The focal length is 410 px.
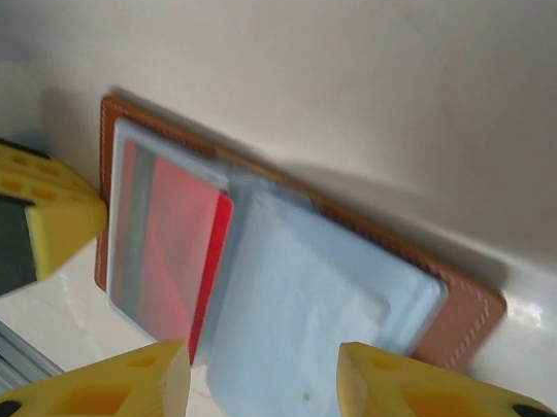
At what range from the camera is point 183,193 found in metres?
0.145

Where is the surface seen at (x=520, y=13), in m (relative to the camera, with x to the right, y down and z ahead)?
(0.055, -0.045, 0.096)

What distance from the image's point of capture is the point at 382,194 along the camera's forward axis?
4.94 inches

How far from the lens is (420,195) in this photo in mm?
120

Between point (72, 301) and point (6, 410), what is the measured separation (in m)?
0.194

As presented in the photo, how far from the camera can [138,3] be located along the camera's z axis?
143 mm

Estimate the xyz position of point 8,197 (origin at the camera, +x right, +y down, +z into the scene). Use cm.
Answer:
(-10.1, -0.4, 14.6)

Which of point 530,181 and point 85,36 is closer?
point 530,181

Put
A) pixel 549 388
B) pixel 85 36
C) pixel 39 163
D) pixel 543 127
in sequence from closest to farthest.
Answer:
pixel 543 127 < pixel 549 388 < pixel 85 36 < pixel 39 163

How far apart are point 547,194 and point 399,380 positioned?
0.067 meters

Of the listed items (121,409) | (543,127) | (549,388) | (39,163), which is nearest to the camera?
(121,409)

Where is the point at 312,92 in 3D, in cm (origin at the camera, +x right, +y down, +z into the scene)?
(1.0, -3.6, 12.5)

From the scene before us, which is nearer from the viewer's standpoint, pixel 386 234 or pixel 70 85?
pixel 386 234

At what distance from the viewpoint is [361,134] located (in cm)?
12.2

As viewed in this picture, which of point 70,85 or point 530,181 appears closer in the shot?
point 530,181

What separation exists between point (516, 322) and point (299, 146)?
83 millimetres

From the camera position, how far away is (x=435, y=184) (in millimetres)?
117

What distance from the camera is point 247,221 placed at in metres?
0.137

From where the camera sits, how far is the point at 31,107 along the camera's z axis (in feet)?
0.626

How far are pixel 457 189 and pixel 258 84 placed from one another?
69mm

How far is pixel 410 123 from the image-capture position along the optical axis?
4.53 inches

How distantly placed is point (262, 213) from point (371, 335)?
0.165ft

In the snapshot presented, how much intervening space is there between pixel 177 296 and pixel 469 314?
0.346ft
